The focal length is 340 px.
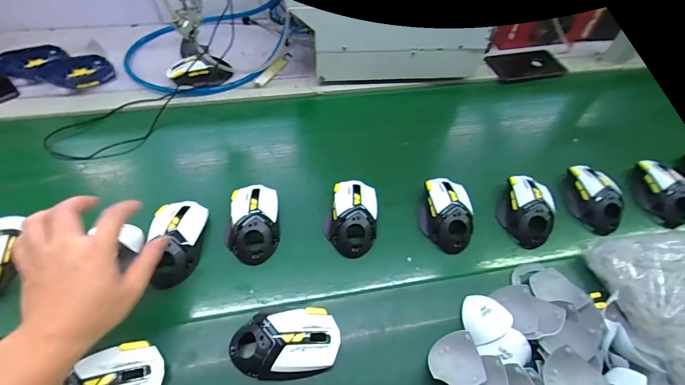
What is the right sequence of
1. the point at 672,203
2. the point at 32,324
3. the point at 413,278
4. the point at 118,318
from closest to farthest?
the point at 32,324 < the point at 118,318 < the point at 413,278 < the point at 672,203

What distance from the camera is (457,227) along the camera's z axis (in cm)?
48.0

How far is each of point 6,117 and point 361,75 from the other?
2.057 feet

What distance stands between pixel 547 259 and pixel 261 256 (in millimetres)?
416

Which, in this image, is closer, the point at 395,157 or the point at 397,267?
the point at 397,267

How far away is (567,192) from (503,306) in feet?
0.90

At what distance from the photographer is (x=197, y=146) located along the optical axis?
586 millimetres

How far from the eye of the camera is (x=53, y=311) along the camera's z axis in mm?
294

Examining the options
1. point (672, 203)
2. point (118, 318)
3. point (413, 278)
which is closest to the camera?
point (118, 318)

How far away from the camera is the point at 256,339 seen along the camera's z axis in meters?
0.36

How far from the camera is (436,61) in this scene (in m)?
0.67

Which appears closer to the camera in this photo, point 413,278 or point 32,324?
point 32,324

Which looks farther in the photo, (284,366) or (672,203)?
(672,203)

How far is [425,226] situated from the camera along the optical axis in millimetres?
500

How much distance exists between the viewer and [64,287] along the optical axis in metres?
0.30

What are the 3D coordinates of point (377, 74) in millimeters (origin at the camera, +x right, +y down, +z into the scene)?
(67, -229, 661)

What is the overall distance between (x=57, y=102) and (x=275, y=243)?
1.623 feet

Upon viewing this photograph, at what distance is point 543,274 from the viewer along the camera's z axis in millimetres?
466

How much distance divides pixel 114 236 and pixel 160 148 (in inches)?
10.48

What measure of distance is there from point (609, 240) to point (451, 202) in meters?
0.24

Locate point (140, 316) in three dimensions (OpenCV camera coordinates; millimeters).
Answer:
(-241, 148, 408)

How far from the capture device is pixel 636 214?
608mm

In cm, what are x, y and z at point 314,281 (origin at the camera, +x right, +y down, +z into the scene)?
(-3.6, 11.7, 44.7)
